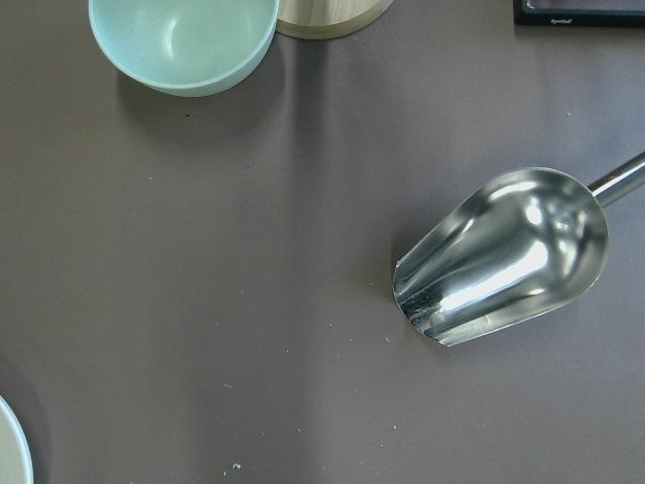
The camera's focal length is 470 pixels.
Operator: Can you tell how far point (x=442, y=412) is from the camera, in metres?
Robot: The depth is 0.341 m.
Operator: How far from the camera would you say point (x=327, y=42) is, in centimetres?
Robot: About 37.5 cm from the camera.
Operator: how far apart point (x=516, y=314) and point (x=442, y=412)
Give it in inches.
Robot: That's roughly 3.5 in.
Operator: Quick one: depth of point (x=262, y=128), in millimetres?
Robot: Depth: 369 mm.
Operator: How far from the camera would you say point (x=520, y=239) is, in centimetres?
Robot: Roughly 32.7 cm.
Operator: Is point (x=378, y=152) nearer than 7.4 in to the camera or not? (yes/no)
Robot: no
